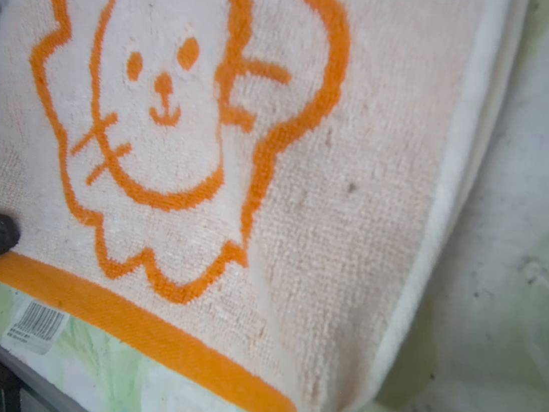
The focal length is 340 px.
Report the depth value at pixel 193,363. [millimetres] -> 132 mm, roughly.
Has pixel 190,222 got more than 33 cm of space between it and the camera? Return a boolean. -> False
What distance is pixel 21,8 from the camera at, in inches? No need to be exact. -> It's about 8 in away.
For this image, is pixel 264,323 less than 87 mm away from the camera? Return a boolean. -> False
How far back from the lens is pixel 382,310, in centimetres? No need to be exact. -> 9 cm.
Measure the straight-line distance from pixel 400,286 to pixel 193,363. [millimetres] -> approx 87 mm
